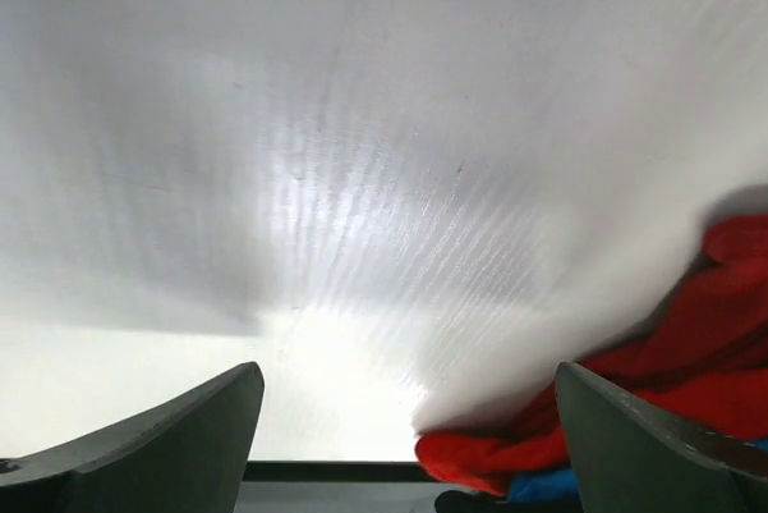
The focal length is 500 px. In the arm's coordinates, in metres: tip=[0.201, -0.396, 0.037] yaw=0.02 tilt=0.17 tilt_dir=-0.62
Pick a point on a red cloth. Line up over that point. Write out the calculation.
Red cloth: at (729, 346)
Going straight down, the gripper lands at: (397, 317)
Gap right in the image: about 0.106 m
Gap up in the image: about -0.007 m
Image right, in the arm's axes = (cos(yaw), sin(yaw)) = (cos(0.02), sin(0.02)) = (1.000, 0.020)
Image up, in the arm's axes = (-sin(yaw), cos(yaw)) = (-0.020, 1.000)
Move = gap right * image right + gap up * image up = 0.106 * (1.000, 0.020) + (-0.007) * (-0.020, 1.000) = (0.106, -0.005) m
New position = tip + move = (0.201, -0.396) + (0.106, -0.005) = (0.307, -0.401) m
Length of the move = sqrt(0.106^2 + (-0.005)^2) = 0.106 m
Lined up before the move (within 0.02 m)? 0.106 >= 0.02, so no
